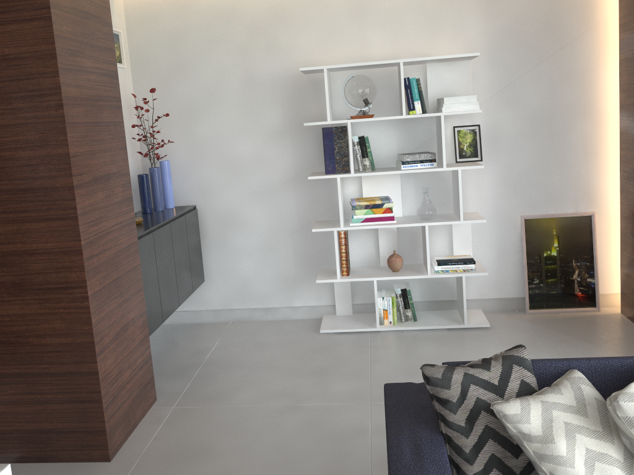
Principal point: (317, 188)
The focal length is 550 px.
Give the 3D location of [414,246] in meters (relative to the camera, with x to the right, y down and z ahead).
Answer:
(0.71, 0.42, 3.96)

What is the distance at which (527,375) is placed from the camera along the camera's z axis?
1.76m

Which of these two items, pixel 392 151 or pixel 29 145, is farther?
pixel 392 151

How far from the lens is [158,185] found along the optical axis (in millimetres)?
3865

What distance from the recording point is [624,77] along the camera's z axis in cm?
350

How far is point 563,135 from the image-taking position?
12.4ft

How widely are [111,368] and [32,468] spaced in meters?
0.55

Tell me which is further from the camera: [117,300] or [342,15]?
[342,15]

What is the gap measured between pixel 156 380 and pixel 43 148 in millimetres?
1640

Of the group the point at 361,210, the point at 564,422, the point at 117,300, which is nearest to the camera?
the point at 564,422

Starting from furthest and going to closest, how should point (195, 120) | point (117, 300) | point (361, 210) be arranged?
1. point (195, 120)
2. point (361, 210)
3. point (117, 300)

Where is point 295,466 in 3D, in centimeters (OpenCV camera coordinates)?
(-9, 120, 236)

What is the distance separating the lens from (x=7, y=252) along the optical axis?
2404mm

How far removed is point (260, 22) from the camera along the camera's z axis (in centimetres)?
386

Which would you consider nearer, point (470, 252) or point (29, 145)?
point (29, 145)

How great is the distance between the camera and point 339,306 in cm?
404

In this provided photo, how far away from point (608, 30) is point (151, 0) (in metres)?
3.15

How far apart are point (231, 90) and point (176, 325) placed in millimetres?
1828

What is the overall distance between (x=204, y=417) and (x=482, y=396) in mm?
1672

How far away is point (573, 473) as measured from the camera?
1477 millimetres

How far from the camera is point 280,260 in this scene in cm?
407

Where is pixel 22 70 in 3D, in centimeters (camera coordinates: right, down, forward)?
(-123, -50, 229)

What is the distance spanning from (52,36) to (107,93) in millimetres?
463
